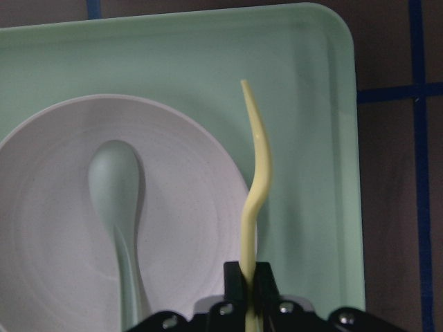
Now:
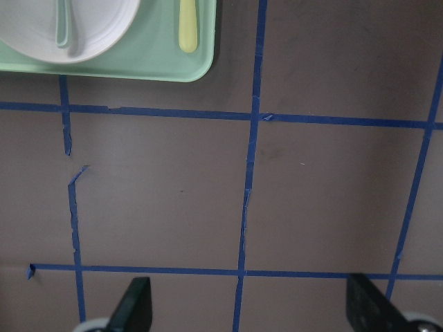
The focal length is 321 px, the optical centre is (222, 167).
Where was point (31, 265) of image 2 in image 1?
out of view
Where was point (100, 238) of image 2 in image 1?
out of view
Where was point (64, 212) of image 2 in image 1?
out of view
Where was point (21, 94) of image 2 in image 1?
out of view
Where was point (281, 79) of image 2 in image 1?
out of view
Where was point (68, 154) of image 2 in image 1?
out of view
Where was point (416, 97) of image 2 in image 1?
out of view
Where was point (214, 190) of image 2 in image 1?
out of view
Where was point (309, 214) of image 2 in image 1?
out of view
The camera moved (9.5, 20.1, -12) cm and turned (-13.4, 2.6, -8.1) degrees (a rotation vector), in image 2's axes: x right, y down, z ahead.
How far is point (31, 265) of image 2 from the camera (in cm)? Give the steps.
Same point in image 1: out of view, so can't triangulate
Depth ≈ 47.4 cm
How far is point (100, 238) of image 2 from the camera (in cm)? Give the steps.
Same point in image 1: out of view, so can't triangulate
Depth ≈ 46.6 cm
